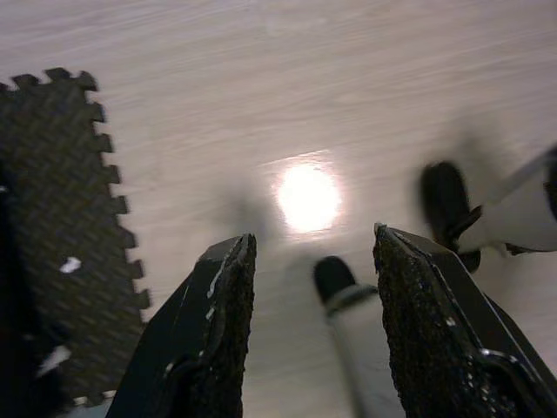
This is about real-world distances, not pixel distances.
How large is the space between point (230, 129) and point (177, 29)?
0.629 ft

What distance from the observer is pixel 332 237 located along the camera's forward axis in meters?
0.638

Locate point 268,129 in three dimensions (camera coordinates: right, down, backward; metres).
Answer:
(-0.021, -0.140, -0.624)

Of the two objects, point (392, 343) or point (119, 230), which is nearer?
point (392, 343)

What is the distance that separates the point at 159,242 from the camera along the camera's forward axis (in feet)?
2.064

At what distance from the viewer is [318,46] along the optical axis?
60.6cm

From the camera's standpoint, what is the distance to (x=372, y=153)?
2.050 feet

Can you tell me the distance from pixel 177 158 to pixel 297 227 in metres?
0.243

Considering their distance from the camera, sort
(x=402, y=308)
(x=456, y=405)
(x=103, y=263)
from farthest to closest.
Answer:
(x=103, y=263) → (x=402, y=308) → (x=456, y=405)

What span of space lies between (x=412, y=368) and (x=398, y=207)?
58.3cm

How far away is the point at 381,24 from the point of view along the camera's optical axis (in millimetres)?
608

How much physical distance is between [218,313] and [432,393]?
0.045 metres

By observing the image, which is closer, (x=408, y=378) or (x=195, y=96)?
(x=408, y=378)

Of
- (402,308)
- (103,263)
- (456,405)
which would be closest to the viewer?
(456,405)

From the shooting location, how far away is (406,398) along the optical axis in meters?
0.083

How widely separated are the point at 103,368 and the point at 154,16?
0.604 meters

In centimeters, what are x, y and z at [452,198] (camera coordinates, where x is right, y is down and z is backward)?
(28.1, -1.8, -57.5)

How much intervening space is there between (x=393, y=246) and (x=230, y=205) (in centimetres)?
55.4

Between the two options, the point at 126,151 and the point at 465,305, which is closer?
the point at 465,305

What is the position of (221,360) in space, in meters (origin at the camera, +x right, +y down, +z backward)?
(-0.011, 0.028, -0.065)

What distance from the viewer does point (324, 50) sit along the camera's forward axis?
1.997ft

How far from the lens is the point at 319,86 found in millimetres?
616

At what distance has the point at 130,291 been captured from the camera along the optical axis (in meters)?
0.589
